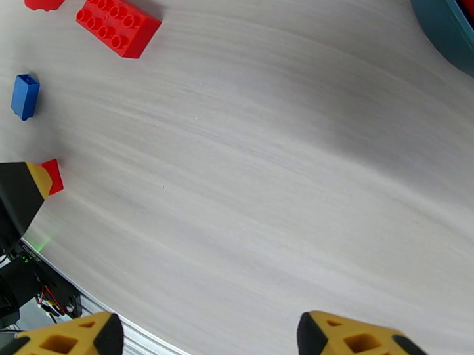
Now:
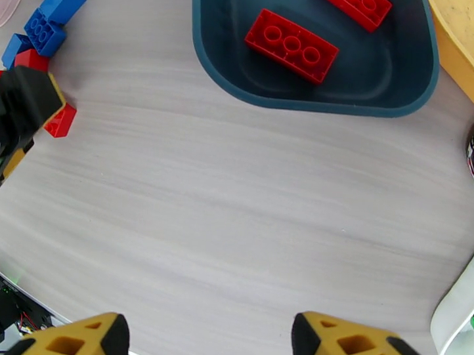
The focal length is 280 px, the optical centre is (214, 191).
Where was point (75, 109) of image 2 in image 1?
[159, 20]
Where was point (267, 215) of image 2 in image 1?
[423, 215]
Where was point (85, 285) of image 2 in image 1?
[137, 270]
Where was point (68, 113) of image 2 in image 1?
[149, 23]
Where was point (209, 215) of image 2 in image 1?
[356, 203]
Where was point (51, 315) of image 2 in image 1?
[81, 294]
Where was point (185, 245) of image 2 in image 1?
[309, 240]
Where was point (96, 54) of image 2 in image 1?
out of view
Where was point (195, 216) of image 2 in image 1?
[336, 202]
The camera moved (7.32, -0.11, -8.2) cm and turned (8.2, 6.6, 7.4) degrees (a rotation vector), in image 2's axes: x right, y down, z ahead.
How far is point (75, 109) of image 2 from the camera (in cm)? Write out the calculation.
In image 1: (159, 20)
Lens distortion: too large to triangulate
Depth ≈ 24.7 cm
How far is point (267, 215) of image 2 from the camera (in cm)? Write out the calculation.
In image 1: (423, 215)
Lens distortion: too large to triangulate
Depth ≈ 22.8 cm
